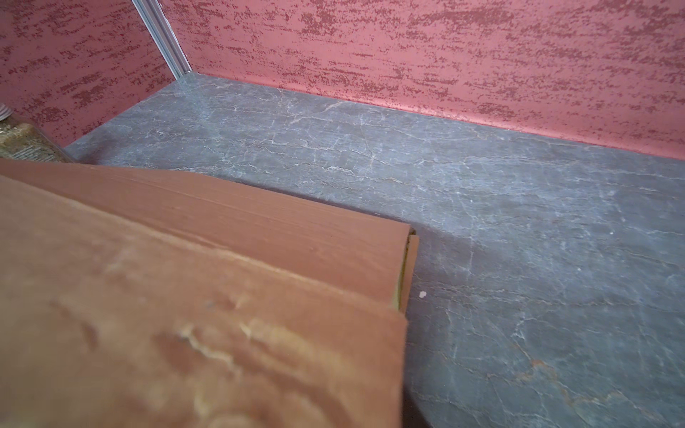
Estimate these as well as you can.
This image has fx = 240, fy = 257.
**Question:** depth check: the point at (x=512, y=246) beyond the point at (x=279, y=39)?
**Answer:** No

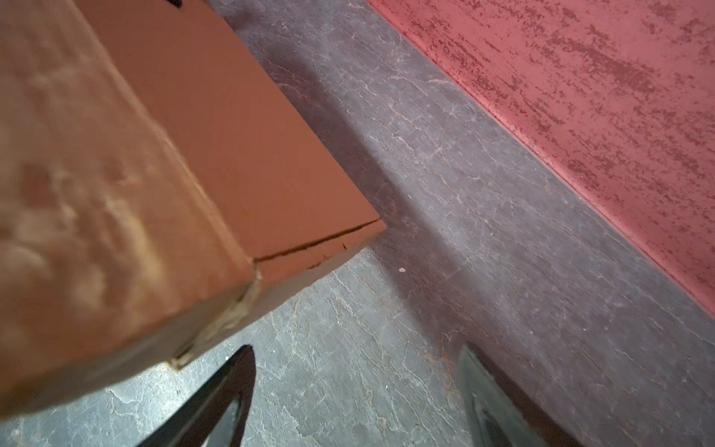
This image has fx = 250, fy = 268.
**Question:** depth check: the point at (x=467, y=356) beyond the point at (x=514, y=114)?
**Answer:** No

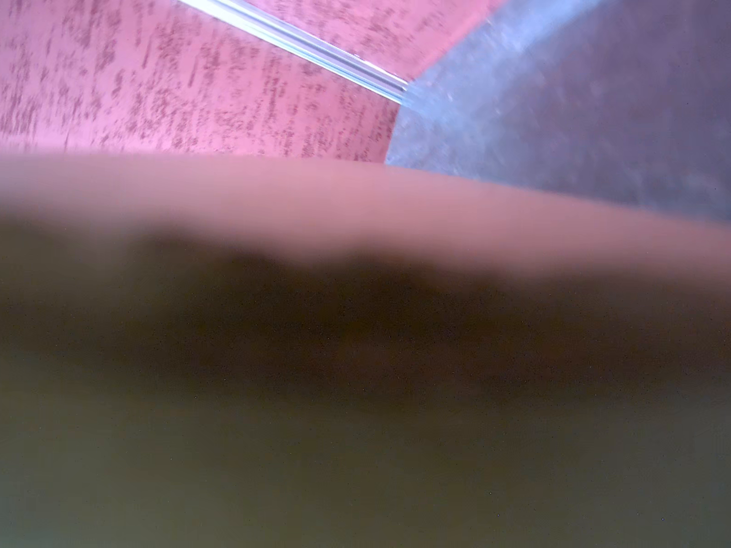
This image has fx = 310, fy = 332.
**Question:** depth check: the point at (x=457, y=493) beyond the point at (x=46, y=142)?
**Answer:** No

